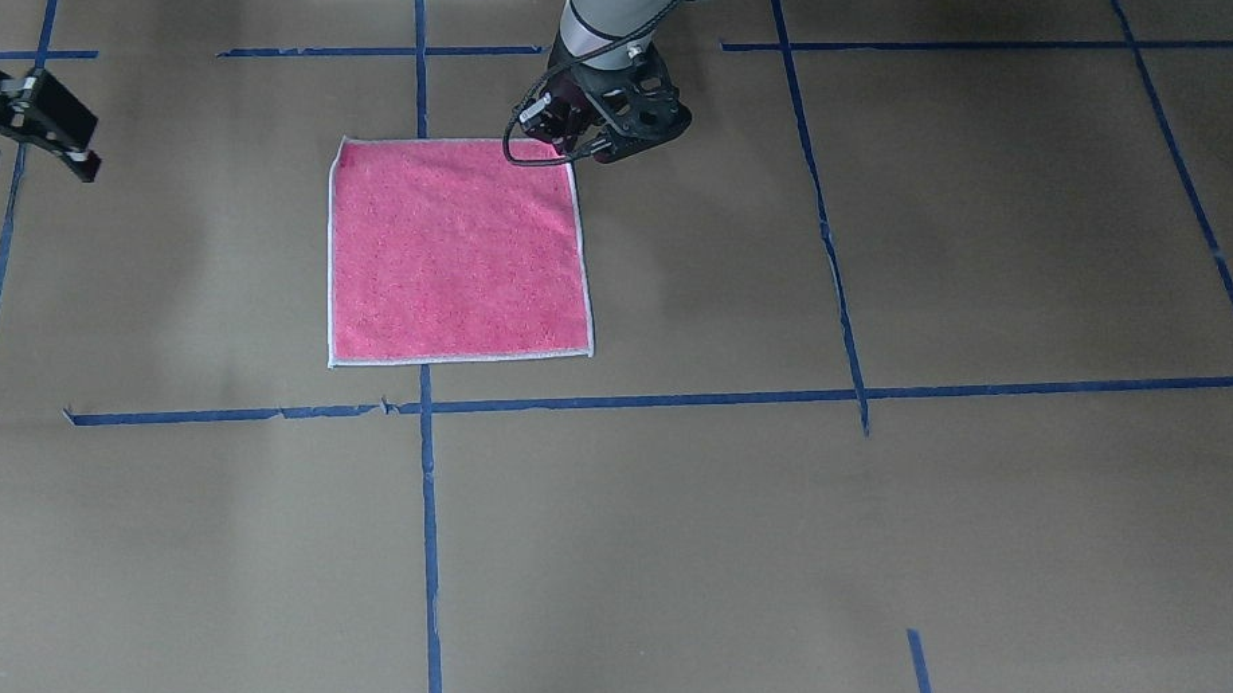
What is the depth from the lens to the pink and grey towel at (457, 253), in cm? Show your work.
Edge pixels: (328, 253), (586, 253)
Real size ≈ 24.9 cm
Apparent size = 586 - 328 = 258 px
Focal length ≈ 930 px
Depth = focal length × real size / apparent size = 930 × 24.9 / 258 = 89.8 cm
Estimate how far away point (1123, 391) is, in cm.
87.4
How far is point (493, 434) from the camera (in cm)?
82.8
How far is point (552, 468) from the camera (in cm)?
81.8
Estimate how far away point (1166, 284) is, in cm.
92.1
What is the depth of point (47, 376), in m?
0.833
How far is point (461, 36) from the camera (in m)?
1.009
